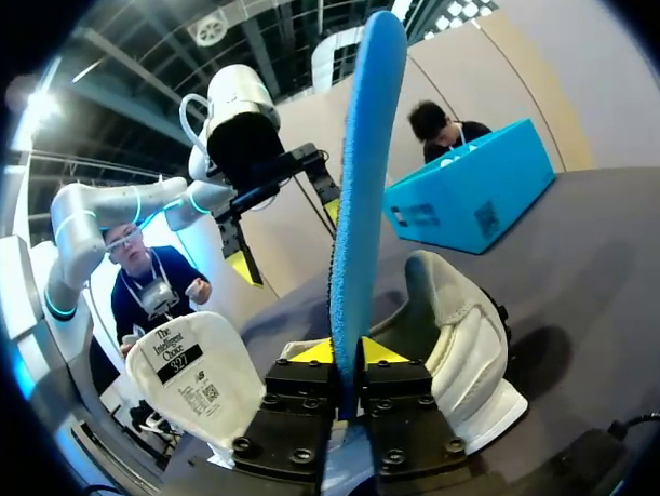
Operator: which is deeper the shoe near 465,335 or the surface at 521,150
Reply in plain English.
Robot: Measured from the camera, the farther of the shoe near 465,335 and the surface at 521,150 is the surface at 521,150.
Operator: which is deeper the insole near 363,172 or the surface at 308,117
Reply in plain English.
Robot: Measured from the camera, the farther of the insole near 363,172 and the surface at 308,117 is the surface at 308,117.
Operator: which is deeper the surface at 525,187 or the surface at 209,233
Reply in plain English.
Robot: Measured from the camera, the farther of the surface at 525,187 and the surface at 209,233 is the surface at 209,233.
Operator: which is deeper the surface at 379,303 or the surface at 275,240
Reply in plain English.
Robot: Measured from the camera, the farther of the surface at 379,303 and the surface at 275,240 is the surface at 275,240.
